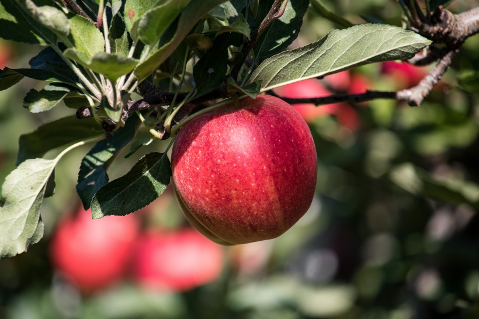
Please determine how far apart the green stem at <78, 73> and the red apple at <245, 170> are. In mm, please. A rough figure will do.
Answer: They're about 96 millimeters apart.
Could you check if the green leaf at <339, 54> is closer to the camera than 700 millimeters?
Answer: yes
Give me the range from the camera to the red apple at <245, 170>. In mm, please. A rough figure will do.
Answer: 427 millimeters or so.
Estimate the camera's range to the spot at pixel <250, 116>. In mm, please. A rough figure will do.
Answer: Roughly 435 millimeters.
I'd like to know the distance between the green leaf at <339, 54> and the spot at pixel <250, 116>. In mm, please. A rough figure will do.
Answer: Best guess: 56 millimeters.
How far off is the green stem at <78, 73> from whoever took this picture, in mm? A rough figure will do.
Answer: I'd say 417 millimeters.
